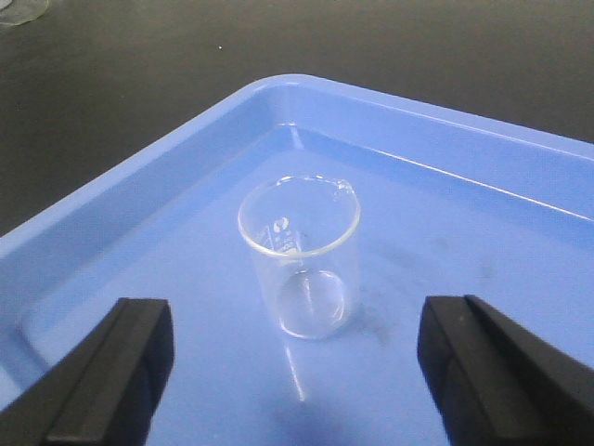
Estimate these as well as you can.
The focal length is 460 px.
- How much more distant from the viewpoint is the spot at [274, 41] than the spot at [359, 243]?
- 0.236 m
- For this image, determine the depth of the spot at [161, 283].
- 0.241 m
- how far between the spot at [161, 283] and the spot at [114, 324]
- 0.150 m
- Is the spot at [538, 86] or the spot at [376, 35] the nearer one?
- the spot at [538, 86]
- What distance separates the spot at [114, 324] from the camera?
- 0.095 m
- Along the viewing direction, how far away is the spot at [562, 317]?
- 0.208 m
